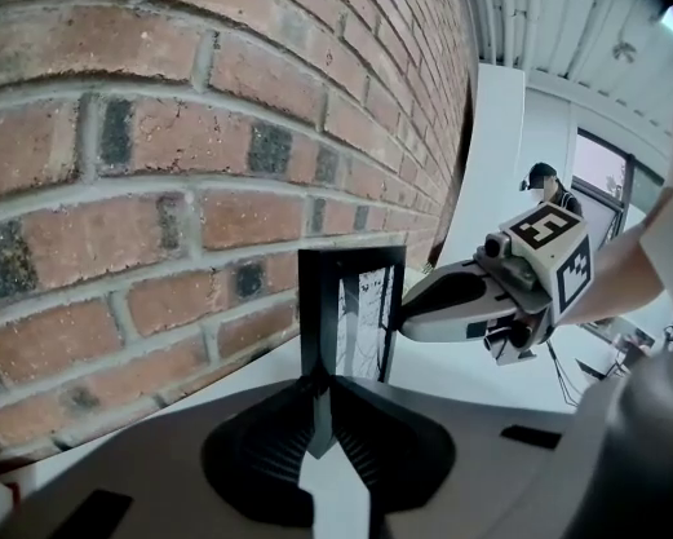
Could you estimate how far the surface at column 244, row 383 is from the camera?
18.3 centimeters.

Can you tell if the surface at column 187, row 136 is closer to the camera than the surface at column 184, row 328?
Yes.

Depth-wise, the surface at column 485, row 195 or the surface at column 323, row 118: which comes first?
The surface at column 323, row 118.

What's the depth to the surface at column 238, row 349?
19.0 centimeters.

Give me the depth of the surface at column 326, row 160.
20.2 centimeters.

